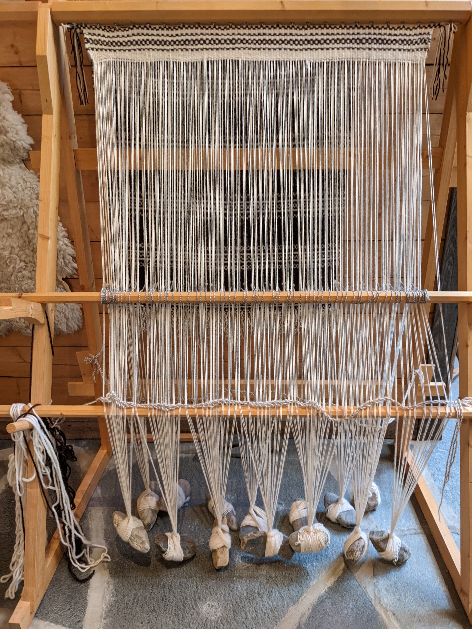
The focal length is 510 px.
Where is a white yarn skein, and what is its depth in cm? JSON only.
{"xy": [56, 488], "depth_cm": 132.4}
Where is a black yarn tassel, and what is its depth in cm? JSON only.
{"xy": [63, 457], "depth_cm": 141.8}
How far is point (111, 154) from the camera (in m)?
1.35
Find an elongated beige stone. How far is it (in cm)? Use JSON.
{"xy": [135, 535], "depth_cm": 139.3}
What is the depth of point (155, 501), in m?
1.54
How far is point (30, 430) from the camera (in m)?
1.29
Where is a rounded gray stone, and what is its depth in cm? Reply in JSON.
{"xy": [259, 545], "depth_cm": 138.1}
